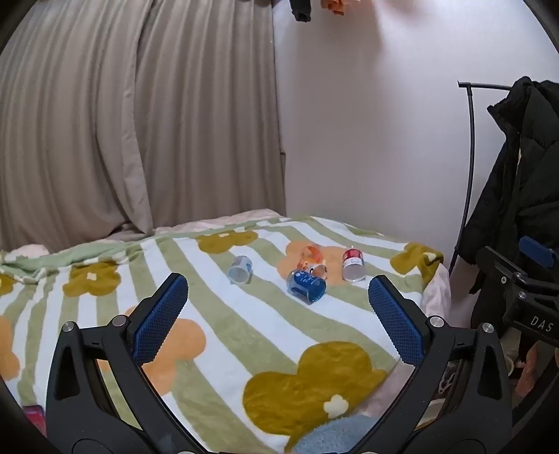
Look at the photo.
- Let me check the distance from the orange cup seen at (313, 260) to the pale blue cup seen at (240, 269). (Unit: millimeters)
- About 210 millimeters.
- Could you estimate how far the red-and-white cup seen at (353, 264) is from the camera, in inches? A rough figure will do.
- Around 22 inches.
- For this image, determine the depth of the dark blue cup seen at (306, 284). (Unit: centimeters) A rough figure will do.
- It's about 49 centimeters away.
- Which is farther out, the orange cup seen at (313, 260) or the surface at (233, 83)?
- the surface at (233, 83)
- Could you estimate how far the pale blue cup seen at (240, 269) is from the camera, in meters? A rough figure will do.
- Roughly 0.56 meters.
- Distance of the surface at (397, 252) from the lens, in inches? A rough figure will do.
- It's roughly 26 inches from the lens.
